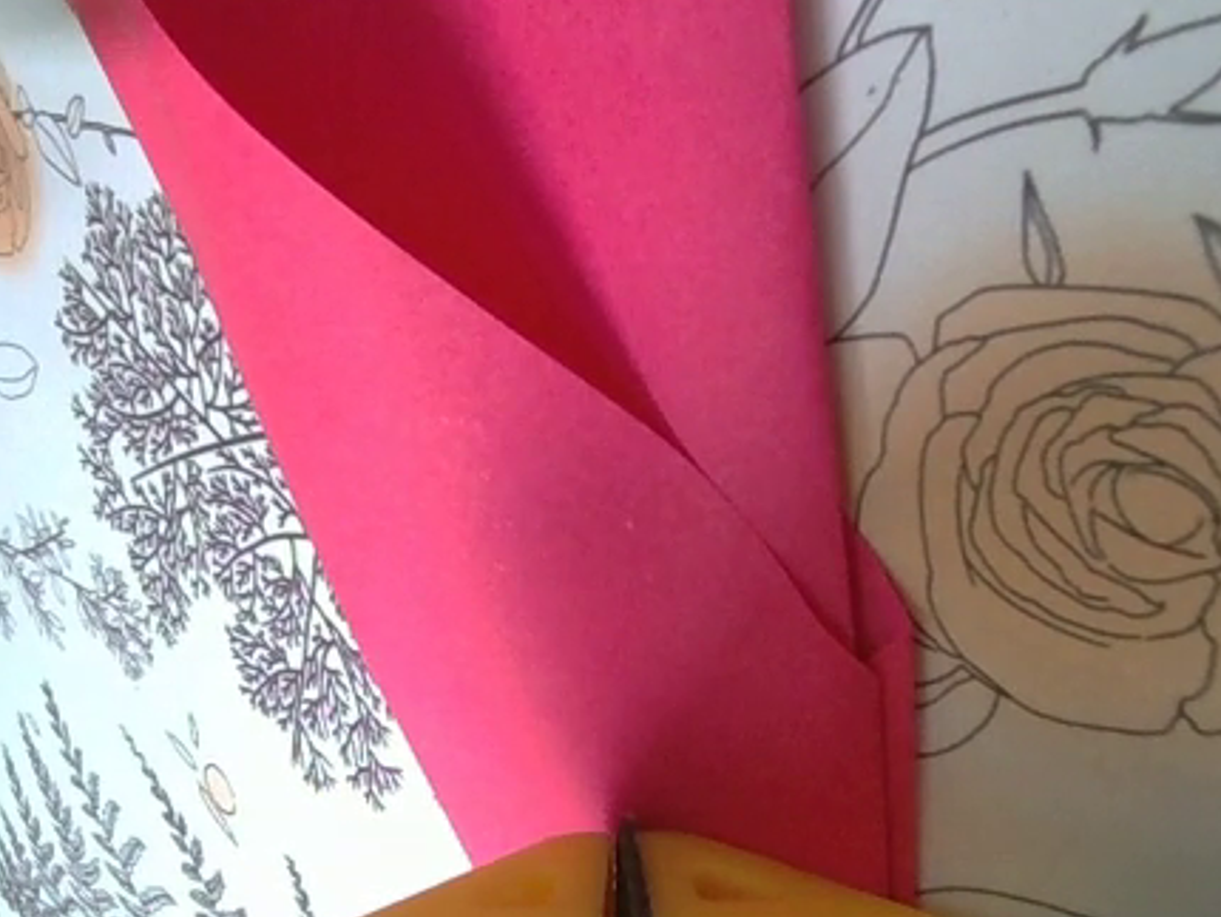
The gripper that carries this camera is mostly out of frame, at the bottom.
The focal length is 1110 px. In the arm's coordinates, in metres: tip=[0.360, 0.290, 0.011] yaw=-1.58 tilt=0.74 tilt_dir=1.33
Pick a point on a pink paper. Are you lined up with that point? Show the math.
Pink paper: pixel (447, 66)
Going straight down, the gripper lands at: (641, 870)
Gap right in the picture ≈ -0.015 m
Gap up in the picture ≈ 0.065 m
Picture right, in the arm's axes = (cos(yaw), sin(yaw)) = (cos(-1.58), sin(-1.58)) = (-0.009, -1.000)
Picture up, in the arm's axes = (-sin(yaw), cos(yaw)) = (1.000, -0.009)
Move = gap right × picture right + gap up × picture up = -0.015 × (-0.009, -1.000) + 0.065 × (1.000, -0.009) = (0.065, 0.014) m
New position = tip + move = (0.360, 0.290) + (0.065, 0.014) = (0.425, 0.304) m
Distance to move = √(0.065² + 0.014²) = 0.066 m
Lined up (within 0.02 m)? 0.066 ≥ 0.02, so no
